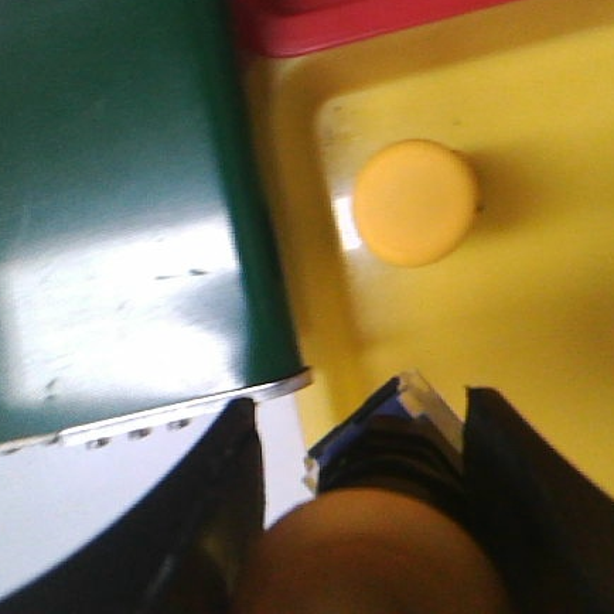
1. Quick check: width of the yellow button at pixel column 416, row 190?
3.7 cm
